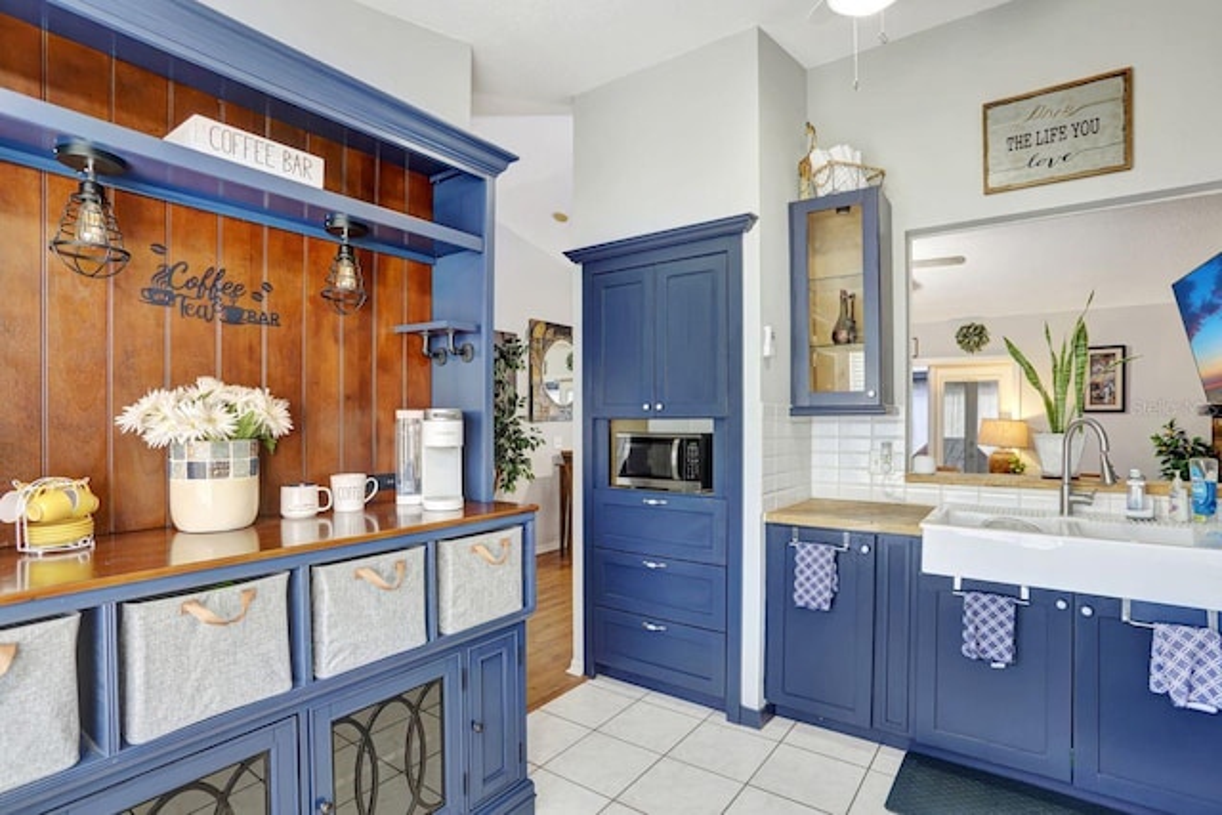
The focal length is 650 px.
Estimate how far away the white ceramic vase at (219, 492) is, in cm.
163.1
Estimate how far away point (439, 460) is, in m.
2.098
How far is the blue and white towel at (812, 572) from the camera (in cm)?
265.6
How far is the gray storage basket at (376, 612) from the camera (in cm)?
163.9
